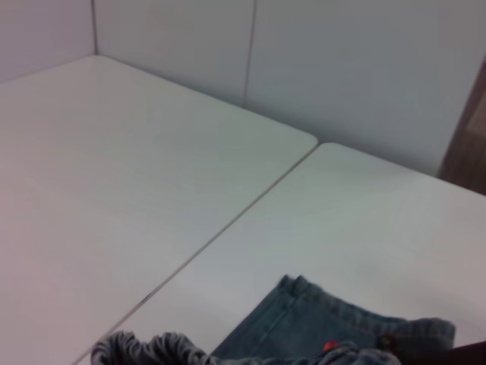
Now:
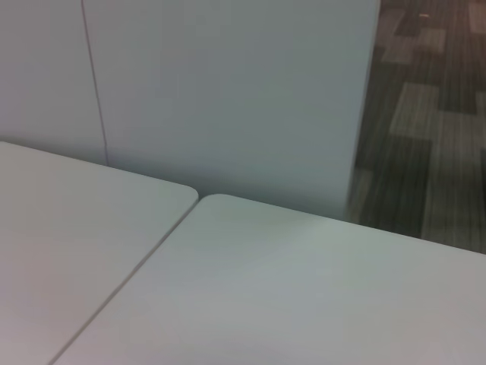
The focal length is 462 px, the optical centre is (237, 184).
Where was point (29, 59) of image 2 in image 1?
[203, 15]
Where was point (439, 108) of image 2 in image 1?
out of view
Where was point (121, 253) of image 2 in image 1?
[265, 171]
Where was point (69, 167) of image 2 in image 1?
[218, 105]
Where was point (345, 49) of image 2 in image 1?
[470, 40]
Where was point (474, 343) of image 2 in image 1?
out of view
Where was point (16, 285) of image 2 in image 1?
[195, 178]
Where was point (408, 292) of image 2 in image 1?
[485, 233]
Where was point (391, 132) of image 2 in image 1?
[471, 129]
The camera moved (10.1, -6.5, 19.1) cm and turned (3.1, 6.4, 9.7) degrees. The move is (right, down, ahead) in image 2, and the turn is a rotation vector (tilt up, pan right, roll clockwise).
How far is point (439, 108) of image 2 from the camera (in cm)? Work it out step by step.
In image 1: out of view, so can't triangulate
Estimated depth: about 282.1 cm
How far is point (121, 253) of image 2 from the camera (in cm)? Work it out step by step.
In image 1: (265, 171)
Lens distortion: small
With the camera's turn undone = (265, 171) rotated by (-3.1, -6.4, -9.7) degrees = (213, 196)
Shift in x = 213 - 121 = 92 px
Pixels from centre = 213 - 237 = -24 px
Depth = (focal length * move right - pixels from centre * move ahead) / shift = (462 * 10.1 - (-24) * 19.1) / 92 = (4666.2 - (-458.4)) / 92 = 5124.6 / 92 = 55.7 cm
